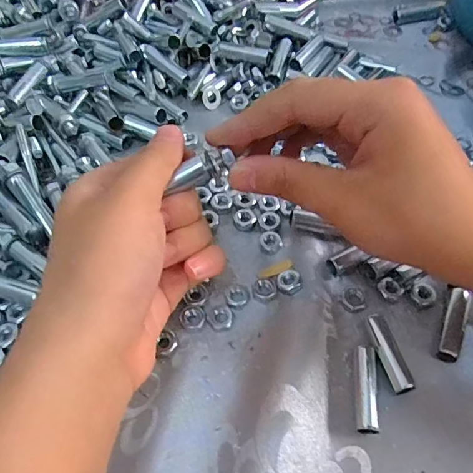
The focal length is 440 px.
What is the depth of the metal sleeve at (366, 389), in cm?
21.1
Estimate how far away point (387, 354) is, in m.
0.216
